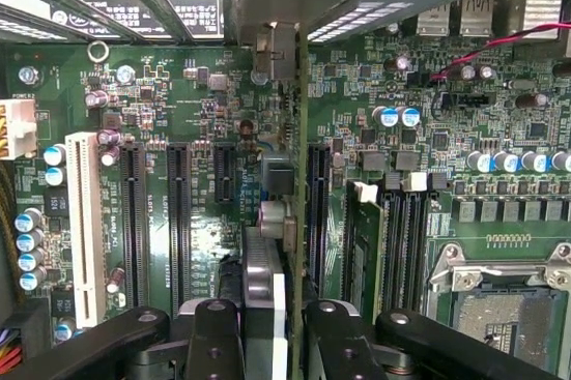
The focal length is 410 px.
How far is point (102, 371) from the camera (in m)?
0.082
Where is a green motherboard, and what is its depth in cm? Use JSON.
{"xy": [199, 100], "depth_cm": 17.9}
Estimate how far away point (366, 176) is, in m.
0.186
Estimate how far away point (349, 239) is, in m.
0.186
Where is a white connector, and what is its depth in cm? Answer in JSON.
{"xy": [4, 126], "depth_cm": 15.5}
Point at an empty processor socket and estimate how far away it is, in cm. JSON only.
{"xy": [506, 302], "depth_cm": 19.5}
